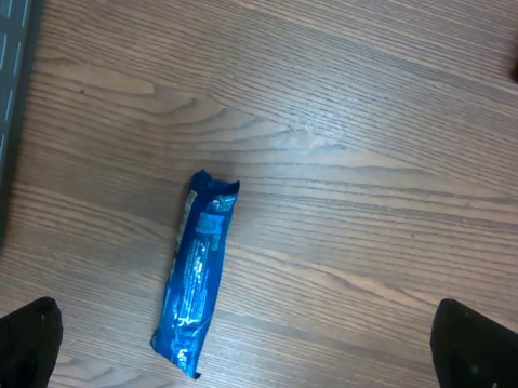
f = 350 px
Q: Along its longest axis, how long is the blue packet at (197, 273)?
A: about 17.2 centimetres
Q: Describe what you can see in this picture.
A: A shiny blue wrapped packet lies on a brown wood-grain surface, with black gripper fingers at the bottom corners and part of a dark grey-green object at the left edge.
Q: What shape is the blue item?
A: Long and narrow
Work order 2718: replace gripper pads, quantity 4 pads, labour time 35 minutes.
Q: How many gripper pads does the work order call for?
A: The work order calls for 4 pads.
Q: Determine whether the blue packet at (197, 273) is narrower than 3 centimetres.
A: no
